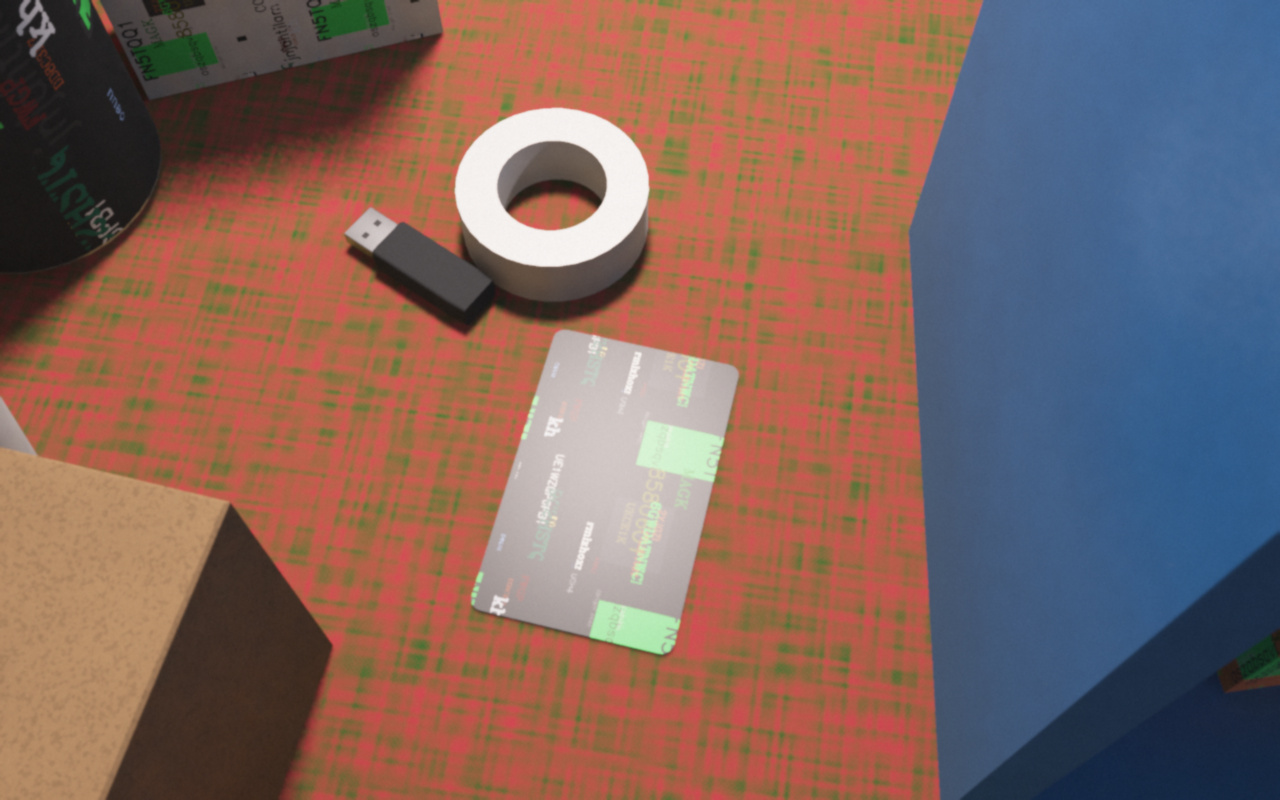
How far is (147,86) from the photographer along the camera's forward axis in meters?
0.410

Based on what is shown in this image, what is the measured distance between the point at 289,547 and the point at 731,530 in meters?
0.117

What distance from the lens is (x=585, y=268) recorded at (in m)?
0.370

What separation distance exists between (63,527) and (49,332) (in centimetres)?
15.0

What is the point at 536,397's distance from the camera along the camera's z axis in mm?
368

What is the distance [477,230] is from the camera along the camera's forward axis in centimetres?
37.1

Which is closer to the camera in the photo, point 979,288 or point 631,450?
point 979,288

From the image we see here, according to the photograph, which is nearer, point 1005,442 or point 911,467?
point 1005,442

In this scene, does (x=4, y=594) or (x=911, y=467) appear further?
(x=911, y=467)

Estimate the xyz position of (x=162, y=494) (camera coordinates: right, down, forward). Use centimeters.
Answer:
(-9.1, 1.8, 25.0)

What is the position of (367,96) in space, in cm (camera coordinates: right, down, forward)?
(-8.6, -9.6, 41.7)

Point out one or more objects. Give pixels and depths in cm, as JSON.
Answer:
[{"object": "card", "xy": [608, 492], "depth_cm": 35.5}, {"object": "plug", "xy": [422, 265], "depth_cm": 37.7}]

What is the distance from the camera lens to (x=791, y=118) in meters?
0.413

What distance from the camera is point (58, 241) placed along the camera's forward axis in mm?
374

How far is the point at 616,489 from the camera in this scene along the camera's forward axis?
355mm

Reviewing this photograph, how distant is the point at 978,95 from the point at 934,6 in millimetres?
139

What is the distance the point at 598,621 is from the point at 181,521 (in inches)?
4.83

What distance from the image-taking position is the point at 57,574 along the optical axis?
9.57 inches
